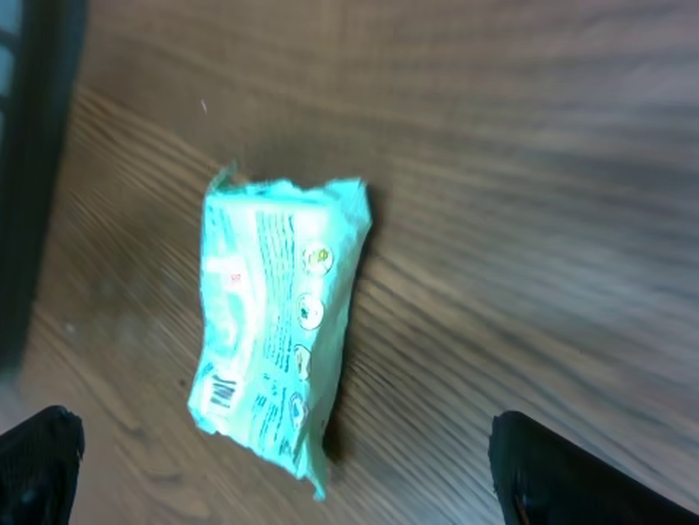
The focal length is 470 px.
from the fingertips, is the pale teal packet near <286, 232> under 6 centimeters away Nope.
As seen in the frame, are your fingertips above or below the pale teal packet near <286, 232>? Below.
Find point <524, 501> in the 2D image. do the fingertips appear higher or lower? Higher.
